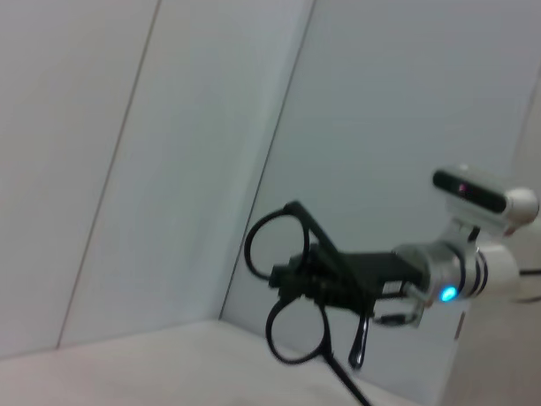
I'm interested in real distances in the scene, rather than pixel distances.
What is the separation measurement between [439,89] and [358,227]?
0.252 meters

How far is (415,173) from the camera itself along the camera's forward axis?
853 mm

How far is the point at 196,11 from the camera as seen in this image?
662mm

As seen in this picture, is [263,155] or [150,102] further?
[263,155]

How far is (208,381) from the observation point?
659 mm

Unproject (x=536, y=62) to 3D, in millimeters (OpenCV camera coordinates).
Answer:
(400, -212, 821)

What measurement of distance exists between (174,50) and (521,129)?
0.527m

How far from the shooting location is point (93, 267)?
2.046ft

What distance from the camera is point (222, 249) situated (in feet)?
2.925

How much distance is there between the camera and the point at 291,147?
36.38 inches

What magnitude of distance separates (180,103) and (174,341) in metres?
0.336

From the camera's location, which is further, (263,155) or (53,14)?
(263,155)

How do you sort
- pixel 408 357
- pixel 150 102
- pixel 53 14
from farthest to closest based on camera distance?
1. pixel 408 357
2. pixel 150 102
3. pixel 53 14

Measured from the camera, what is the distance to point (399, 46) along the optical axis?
87.8cm

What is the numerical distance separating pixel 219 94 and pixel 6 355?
0.416 m

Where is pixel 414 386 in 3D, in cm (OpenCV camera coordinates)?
(22.1, 28.2, 83.3)

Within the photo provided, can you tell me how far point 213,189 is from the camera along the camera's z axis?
808 millimetres
